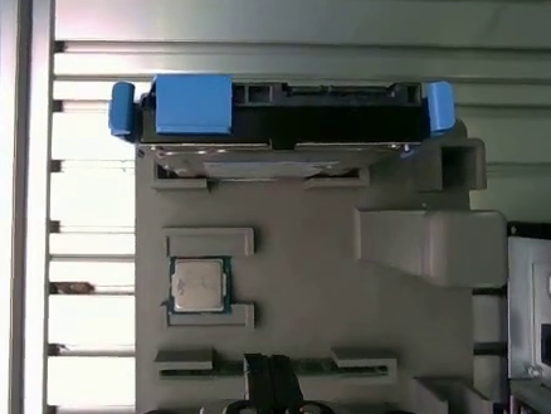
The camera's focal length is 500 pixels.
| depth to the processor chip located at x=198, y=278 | 31 cm |
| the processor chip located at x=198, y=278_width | 3 cm |
